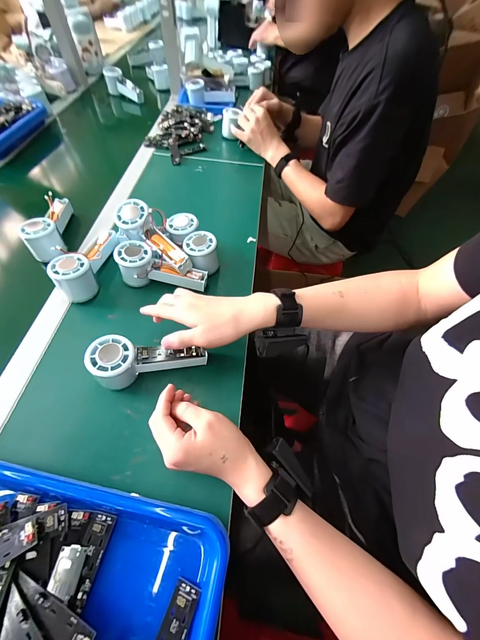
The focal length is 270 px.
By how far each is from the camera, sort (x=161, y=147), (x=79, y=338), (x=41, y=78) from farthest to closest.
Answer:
(x=41, y=78) → (x=161, y=147) → (x=79, y=338)

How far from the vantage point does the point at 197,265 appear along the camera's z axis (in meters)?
0.470

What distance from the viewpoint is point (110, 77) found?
0.885 metres

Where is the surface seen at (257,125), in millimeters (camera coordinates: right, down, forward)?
(44, -480, 677)

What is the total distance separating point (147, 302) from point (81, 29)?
1.116 meters

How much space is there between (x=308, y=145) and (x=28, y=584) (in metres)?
1.108

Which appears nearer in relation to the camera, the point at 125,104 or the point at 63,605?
the point at 63,605

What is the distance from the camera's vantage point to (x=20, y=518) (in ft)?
0.871

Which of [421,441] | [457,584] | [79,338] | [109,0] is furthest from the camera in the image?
[109,0]

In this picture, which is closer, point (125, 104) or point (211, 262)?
point (211, 262)

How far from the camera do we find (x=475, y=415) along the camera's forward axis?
0.825ft

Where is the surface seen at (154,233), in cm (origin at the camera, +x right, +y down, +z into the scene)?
(-14.6, -14.7, 46.6)

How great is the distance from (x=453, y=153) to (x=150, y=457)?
7.125 feet

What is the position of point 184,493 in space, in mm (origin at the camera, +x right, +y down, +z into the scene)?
(-65, 203, 320)

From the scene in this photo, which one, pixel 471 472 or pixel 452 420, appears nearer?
pixel 471 472

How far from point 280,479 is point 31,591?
0.236m

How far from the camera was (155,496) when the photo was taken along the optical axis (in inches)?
12.29

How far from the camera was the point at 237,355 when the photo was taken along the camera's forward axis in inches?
16.05

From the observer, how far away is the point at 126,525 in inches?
10.98

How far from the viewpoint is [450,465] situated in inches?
10.39

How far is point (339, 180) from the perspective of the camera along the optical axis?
1.986ft

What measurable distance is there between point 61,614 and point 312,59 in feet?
5.394

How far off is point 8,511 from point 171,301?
10.80 inches
